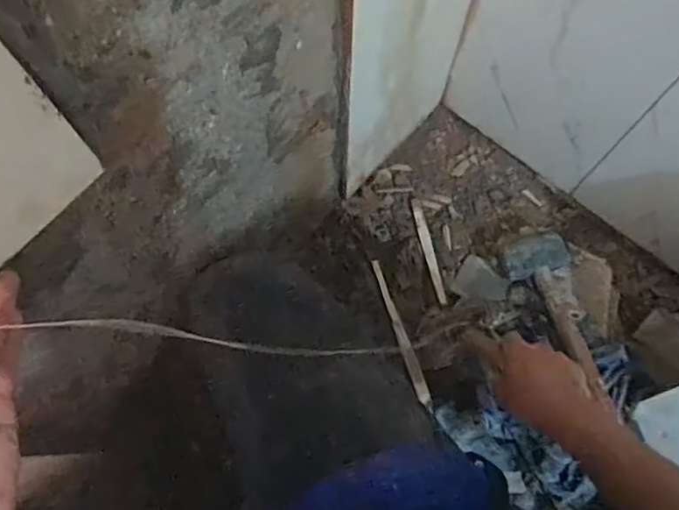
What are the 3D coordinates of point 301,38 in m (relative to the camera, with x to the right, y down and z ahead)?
(-0.034, -0.189, 0.508)

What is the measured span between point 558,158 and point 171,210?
1.945 ft

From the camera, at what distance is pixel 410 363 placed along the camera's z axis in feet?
2.79

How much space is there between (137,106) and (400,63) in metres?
0.40

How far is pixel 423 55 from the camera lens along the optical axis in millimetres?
752

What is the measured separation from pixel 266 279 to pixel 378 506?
255 mm

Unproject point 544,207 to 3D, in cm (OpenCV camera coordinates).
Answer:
(32.7, -7.6, 93.9)

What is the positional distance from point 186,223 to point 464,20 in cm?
46.1

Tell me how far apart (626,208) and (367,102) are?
429 mm

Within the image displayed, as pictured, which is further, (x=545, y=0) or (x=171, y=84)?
(x=545, y=0)

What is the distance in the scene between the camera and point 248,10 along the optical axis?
41.5 centimetres

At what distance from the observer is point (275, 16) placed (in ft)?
1.47

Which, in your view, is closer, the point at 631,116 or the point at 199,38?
the point at 199,38

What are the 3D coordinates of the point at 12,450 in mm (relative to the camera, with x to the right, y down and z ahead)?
(-215, 129, 374)

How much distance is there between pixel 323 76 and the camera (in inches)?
23.64

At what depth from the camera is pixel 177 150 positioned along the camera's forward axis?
18.14 inches

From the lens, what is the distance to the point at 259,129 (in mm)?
557

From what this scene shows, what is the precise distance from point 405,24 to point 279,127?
0.18m

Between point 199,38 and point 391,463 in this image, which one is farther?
point 391,463

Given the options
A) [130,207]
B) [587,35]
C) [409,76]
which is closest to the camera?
[130,207]

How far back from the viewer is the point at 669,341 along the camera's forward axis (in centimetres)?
84.9

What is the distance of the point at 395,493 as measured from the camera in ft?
1.72

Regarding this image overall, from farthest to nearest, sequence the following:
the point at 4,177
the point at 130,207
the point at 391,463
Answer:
1. the point at 391,463
2. the point at 130,207
3. the point at 4,177
